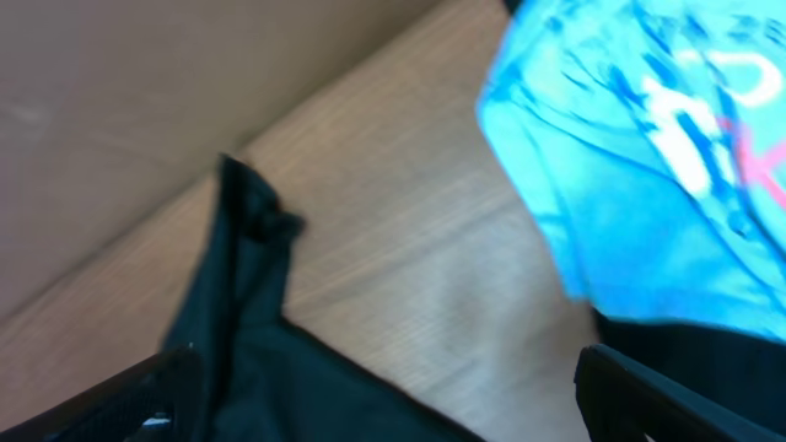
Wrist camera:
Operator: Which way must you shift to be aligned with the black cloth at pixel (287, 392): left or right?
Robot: left
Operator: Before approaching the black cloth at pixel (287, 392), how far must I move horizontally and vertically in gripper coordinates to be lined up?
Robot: left 8.3 cm; down 19.0 cm
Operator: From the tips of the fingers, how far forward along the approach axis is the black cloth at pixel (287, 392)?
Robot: 16.2 cm
